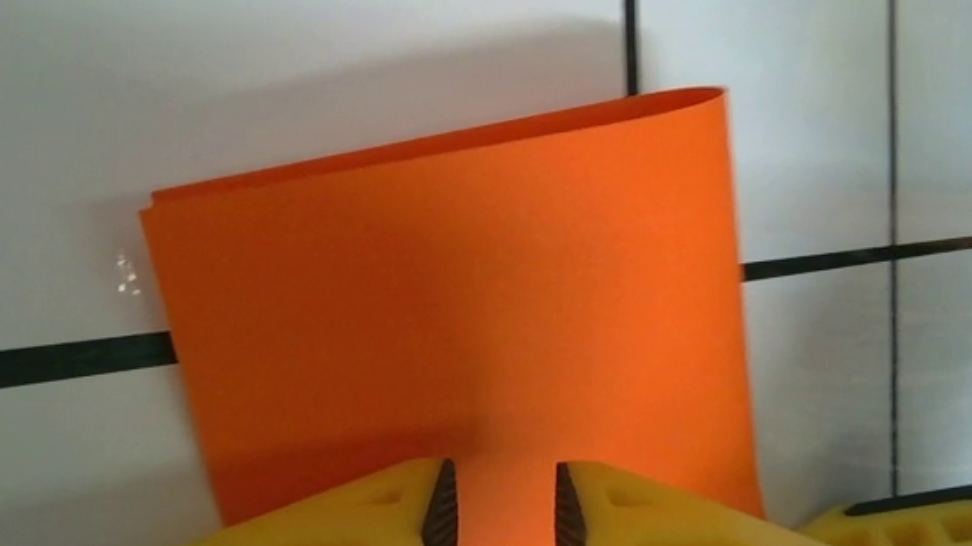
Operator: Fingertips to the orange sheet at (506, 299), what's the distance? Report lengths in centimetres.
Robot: 2.7cm
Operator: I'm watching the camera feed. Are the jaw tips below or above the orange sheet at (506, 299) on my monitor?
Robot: below
